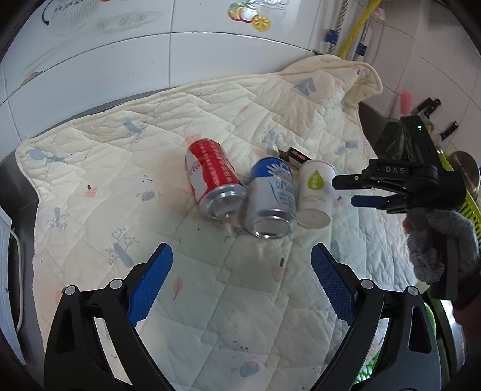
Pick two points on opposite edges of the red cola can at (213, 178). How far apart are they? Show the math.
Real size ≈ 5.9 cm
Endpoints: (191, 185), (235, 172)
Size in the image = sqrt((235 - 191)^2 + (185 - 172)^2) = 46 px
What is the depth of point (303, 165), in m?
0.275
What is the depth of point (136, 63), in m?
0.207
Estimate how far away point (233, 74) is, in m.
0.317
